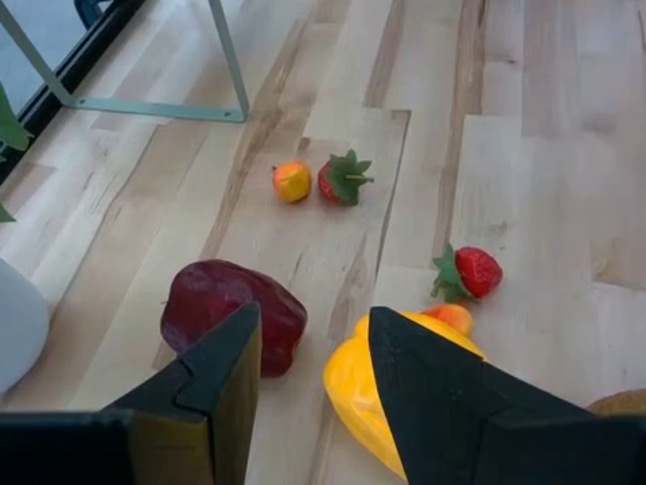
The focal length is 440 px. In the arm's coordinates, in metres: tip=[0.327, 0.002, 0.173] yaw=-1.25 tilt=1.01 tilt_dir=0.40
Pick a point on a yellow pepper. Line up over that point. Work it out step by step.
Yellow pepper: at (347, 376)
Going straight down, the gripper lands at: (330, 462)
Gap right in the image: about 0.011 m
Gap up in the image: about 0.026 m
Image right, in the arm's axes = (cos(yaw), sin(yaw)) = (cos(-1.25), sin(-1.25)) = (0.315, -0.949)
Image up, in the arm's axes = (-sin(yaw), cos(yaw)) = (0.949, 0.315)
Move = gap right * image right + gap up * image up = 0.011 * (0.315, -0.949) + 0.026 * (0.949, 0.315) = (0.028, -0.002) m
Target = tip + move = (0.327, 0.002) + (0.028, -0.002) = (0.355, 0.000) m
Length of the move = sqrt(0.028^2 + (-0.002)^2) = 0.028 m
Lined up before the move (within 0.02 m)? 0.028 >= 0.02, so no
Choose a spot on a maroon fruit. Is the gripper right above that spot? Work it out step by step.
Maroon fruit: at (213, 287)
Going straight down, the gripper lands at: (330, 462)
Gap right in the image: about -0.058 m
Gap up in the image: about 0.078 m
Image right, in the arm's axes = (cos(yaw), sin(yaw)) = (cos(-1.25), sin(-1.25)) = (0.315, -0.949)
Image up, in the arm's axes = (-sin(yaw), cos(yaw)) = (0.949, 0.315)
Move = gap right * image right + gap up * image up = -0.058 * (0.315, -0.949) + 0.078 * (0.949, 0.315) = (0.056, 0.080) m
Target = tip + move = (0.327, 0.002) + (0.056, 0.080) = (0.383, 0.082) m
Length of the move = sqrt(0.056^2 + 0.080^2) = 0.098 m
Lined up (within 0.02 m)? 0.098 >= 0.02, so no
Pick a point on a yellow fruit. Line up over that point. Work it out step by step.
Yellow fruit: at (291, 181)
Going straight down, the gripper lands at: (330, 462)
Gap right in the image: about -0.015 m
Gap up in the image: about 0.185 m
Image right, in the arm's axes = (cos(yaw), sin(yaw)) = (cos(-1.25), sin(-1.25)) = (0.315, -0.949)
Image up, in the arm's axes = (-sin(yaw), cos(yaw)) = (0.949, 0.315)
Move = gap right * image right + gap up * image up = -0.015 * (0.315, -0.949) + 0.185 * (0.949, 0.315) = (0.171, 0.073) m
Target = tip + move = (0.327, 0.002) + (0.171, 0.073) = (0.498, 0.075) m
Length of the move = sqrt(0.171^2 + 0.073^2) = 0.186 m
Lined up before the move (within 0.02 m)? 0.186 >= 0.02, so no
